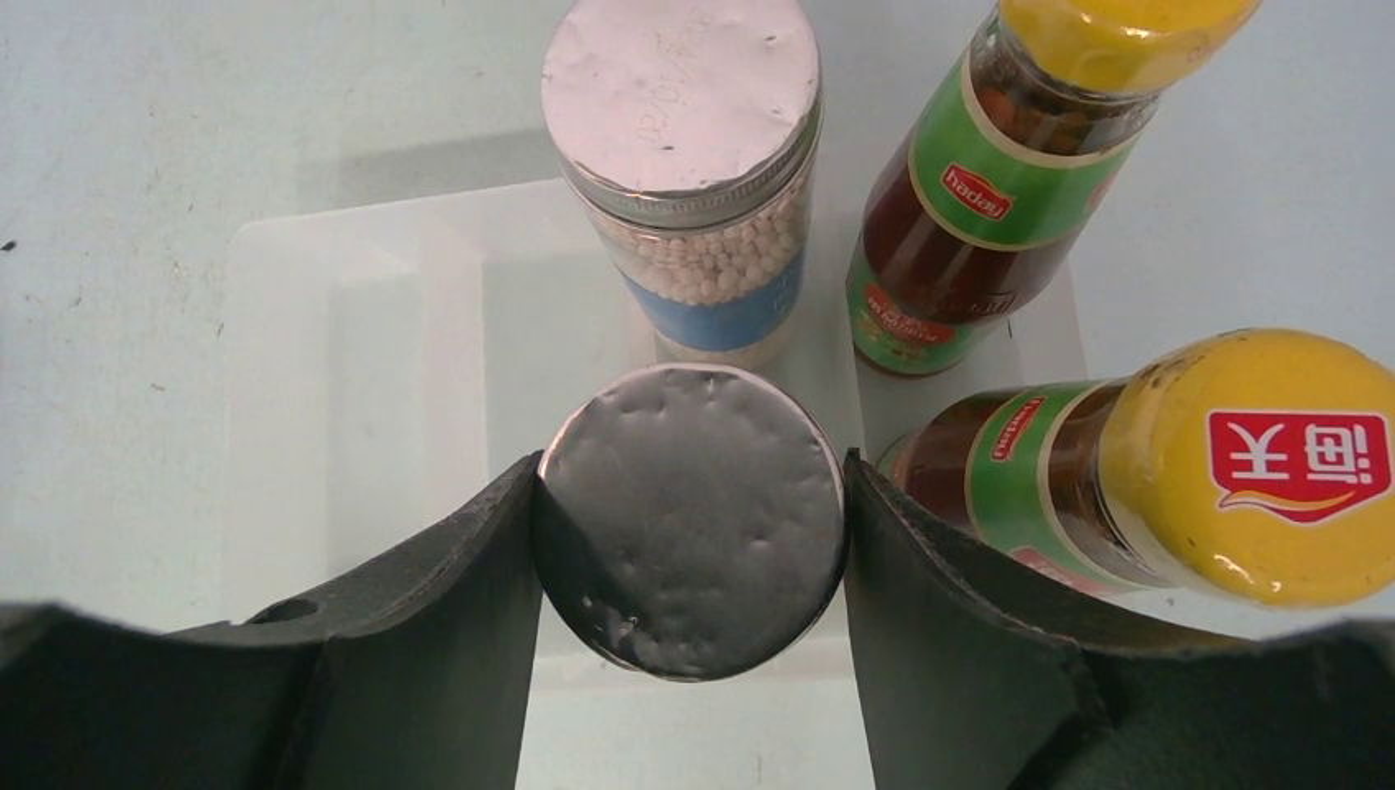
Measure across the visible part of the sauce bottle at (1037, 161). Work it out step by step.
True size ≈ 3.9 cm
Opposite edges: (939, 87), (1096, 206)
Size in pixels = sqrt((1096 - 939)^2 + (206 - 87)^2) = 197 px
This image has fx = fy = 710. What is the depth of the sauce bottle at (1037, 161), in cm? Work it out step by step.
Distance from the camera = focal length * true size / size in pixels = 710 * 3.9 / 197 = 14.1 cm
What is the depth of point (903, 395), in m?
0.276
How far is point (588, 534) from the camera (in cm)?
12.1
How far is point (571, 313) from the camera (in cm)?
29.9
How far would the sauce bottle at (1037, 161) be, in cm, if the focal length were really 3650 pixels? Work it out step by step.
Distance from the camera = focal length * true size / size in pixels = 3650 * 3.9 / 197 = 72.3 cm
